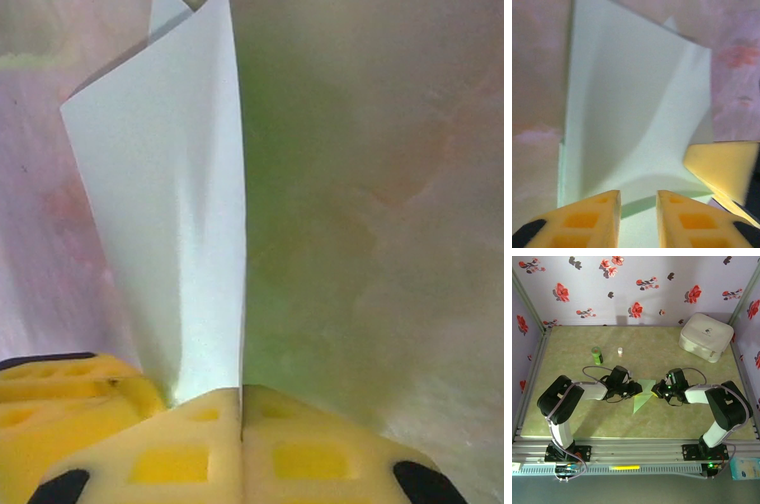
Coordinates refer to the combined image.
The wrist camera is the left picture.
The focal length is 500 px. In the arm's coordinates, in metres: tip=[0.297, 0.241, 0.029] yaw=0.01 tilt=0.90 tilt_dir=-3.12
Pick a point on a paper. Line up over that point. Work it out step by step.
Paper: pixel (183, 203)
Where the gripper would land: (303, 369)
Offset right in the image ≈ -0.037 m
Offset up in the image ≈ 0.025 m
Image right, in the arm's axes = (cos(yaw), sin(yaw)) = (cos(0.01), sin(0.01)) = (1.000, 0.010)
Image up, in the arm's axes = (-sin(yaw), cos(yaw)) = (-0.010, 1.000)
Move = offset right * image right + offset up * image up = -0.037 * (1.000, 0.010) + 0.025 * (-0.010, 1.000) = (-0.037, 0.025) m
New position = tip + move = (0.297, 0.241) + (-0.037, 0.025) = (0.260, 0.266) m
Length of the move = sqrt((-0.037)^2 + 0.025^2) = 0.045 m
Already lined up (within 0.02 m)? 0.045 >= 0.02, so no
